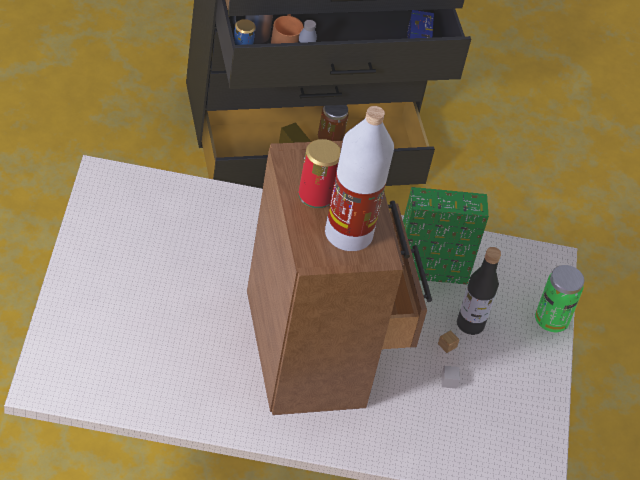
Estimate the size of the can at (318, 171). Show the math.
Actual size ≈ 13.1 cm
Edge pixels: (312, 207), (325, 139)
Size in the image = √((325 - 312)² + (207 - 139)²) = 69 px
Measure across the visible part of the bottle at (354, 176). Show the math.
Actual size ≈ 8.5 cm
Edge pixels: (337, 172), (385, 183)
Size in the image = √((385 - 337)² + (183 - 172)²) = 49 px
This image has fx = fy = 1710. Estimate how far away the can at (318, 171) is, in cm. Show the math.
Depth = focal length × actual size / size in the image = 1710 × 13.1 / 69 = 324.7 cm
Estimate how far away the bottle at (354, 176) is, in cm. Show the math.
Depth = focal length × actual size / size in the image = 1710 × 8.5 / 49 = 296.6 cm
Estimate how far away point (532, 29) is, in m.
5.50
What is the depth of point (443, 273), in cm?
359.9
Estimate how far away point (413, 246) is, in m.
3.38
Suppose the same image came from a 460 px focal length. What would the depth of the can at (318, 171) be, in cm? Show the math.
Depth = focal length × actual size / size in the image = 460 × 13.1 / 69 = 87.3 cm
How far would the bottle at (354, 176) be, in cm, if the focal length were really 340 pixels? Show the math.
Depth = focal length × actual size / size in the image = 340 × 8.5 / 49 = 59.0 cm
